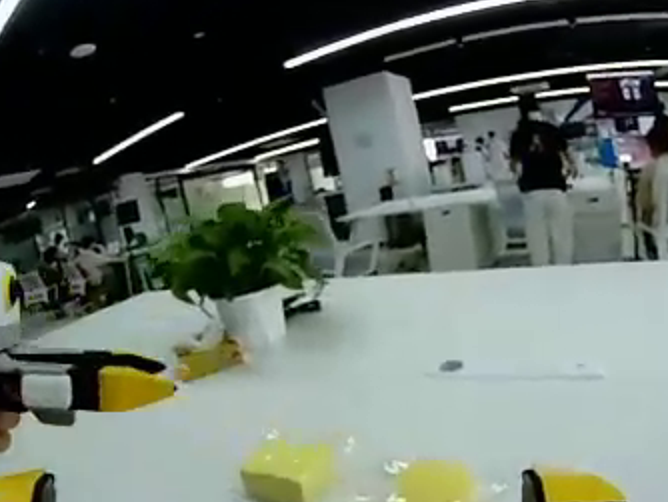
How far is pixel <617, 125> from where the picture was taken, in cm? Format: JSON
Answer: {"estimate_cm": 273.2}
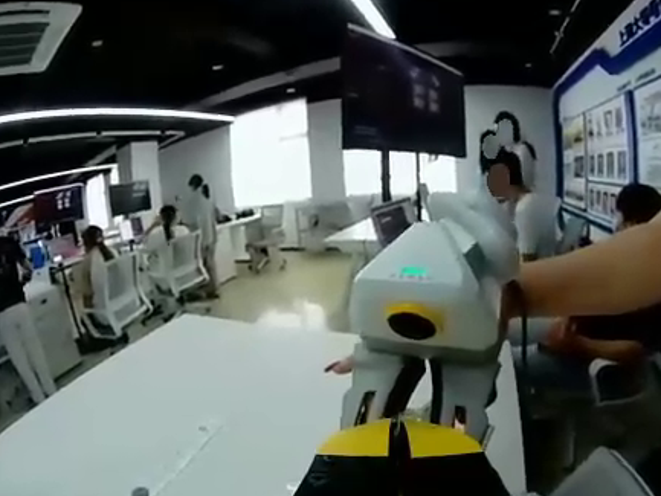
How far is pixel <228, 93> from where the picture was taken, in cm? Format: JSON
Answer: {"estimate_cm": 457.7}
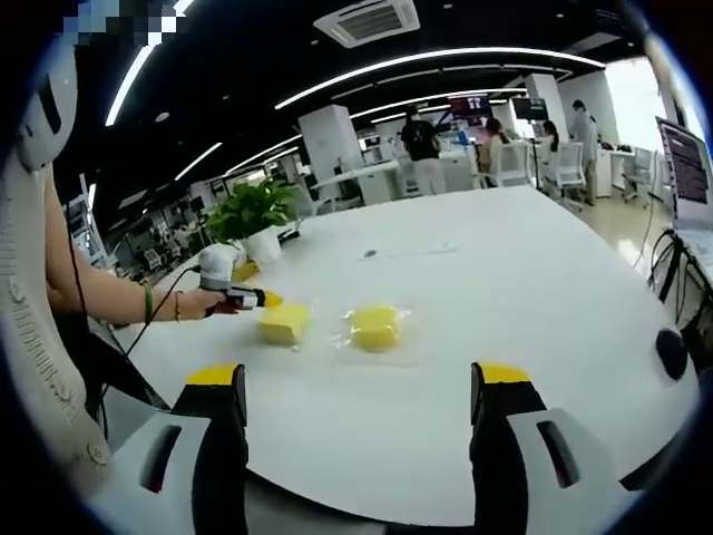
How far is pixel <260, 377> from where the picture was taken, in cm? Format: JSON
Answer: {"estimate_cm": 35.4}
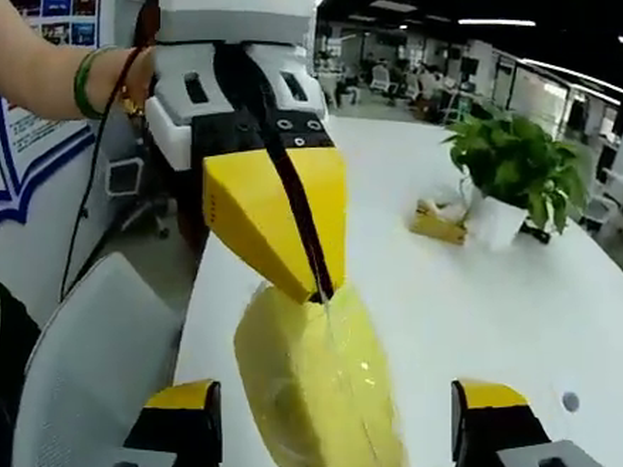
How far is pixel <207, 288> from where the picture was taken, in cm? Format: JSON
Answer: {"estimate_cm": 50.3}
